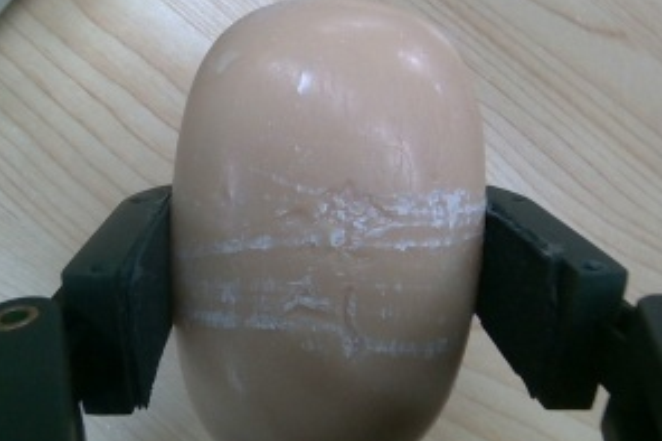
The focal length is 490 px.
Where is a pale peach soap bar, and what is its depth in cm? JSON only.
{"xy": [329, 236], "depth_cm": 7.8}
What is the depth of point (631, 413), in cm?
6.5
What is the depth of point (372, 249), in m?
0.079
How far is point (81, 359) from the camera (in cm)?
7.0
